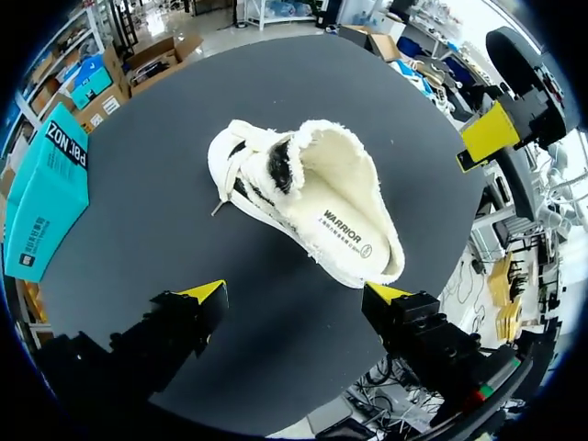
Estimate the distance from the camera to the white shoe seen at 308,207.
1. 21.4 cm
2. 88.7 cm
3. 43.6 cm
1
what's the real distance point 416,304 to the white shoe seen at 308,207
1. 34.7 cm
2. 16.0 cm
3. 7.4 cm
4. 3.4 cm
2
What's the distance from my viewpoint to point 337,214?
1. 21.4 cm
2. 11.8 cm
1
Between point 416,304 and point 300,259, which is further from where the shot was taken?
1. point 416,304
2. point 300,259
2
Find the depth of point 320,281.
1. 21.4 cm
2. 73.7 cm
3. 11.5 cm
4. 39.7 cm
1
